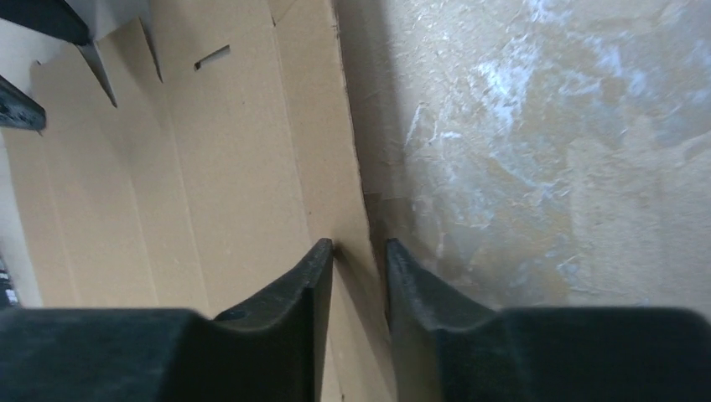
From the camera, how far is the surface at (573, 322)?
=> I'd estimate 0.033 m.
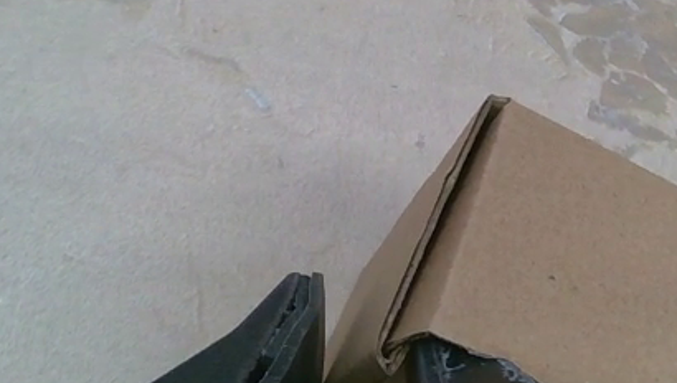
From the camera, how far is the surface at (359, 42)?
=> I'd estimate 0.239 m.
